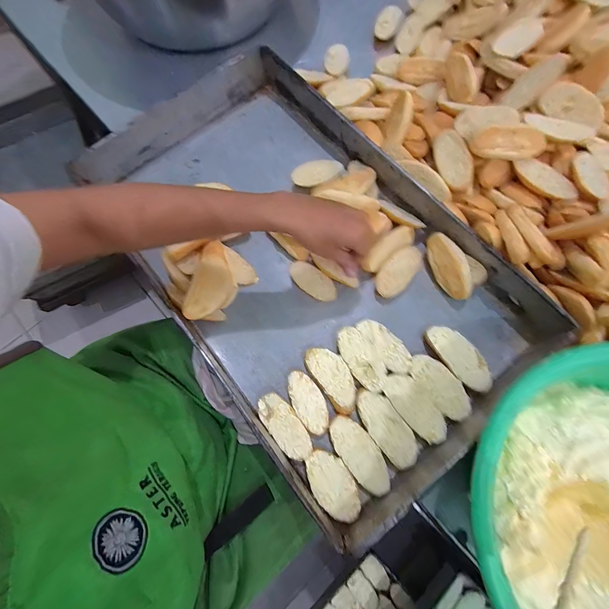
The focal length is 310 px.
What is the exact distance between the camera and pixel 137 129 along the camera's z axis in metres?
0.465

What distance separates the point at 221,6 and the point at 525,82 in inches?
18.97

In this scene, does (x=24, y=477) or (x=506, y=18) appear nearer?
(x=24, y=477)

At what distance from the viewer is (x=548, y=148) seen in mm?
447

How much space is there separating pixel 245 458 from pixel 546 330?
41.4 cm

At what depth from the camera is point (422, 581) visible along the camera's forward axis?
0.683 meters

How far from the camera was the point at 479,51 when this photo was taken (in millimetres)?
498

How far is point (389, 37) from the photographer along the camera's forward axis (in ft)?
1.848

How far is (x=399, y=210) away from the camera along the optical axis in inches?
17.70

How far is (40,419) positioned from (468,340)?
44.0cm

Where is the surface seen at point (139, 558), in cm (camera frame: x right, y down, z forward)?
(-10.9, 16.8, 20.3)

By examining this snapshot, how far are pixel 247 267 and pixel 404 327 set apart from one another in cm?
23.8

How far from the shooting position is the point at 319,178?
471 mm

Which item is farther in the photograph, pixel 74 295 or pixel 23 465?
pixel 74 295

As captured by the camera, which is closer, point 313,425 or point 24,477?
point 24,477

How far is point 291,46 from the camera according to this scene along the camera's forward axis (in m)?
0.627

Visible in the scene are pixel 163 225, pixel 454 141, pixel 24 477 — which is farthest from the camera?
pixel 454 141

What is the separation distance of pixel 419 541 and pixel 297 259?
0.824m

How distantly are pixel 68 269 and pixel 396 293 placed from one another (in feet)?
3.169

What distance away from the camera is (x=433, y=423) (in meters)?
0.369

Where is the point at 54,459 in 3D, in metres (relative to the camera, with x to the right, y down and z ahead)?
(-0.149, 0.092, 0.183)

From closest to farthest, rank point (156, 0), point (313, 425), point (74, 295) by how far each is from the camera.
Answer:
point (313, 425) < point (156, 0) < point (74, 295)

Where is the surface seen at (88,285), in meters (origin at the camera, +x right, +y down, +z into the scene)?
(-0.734, -0.066, 1.039)
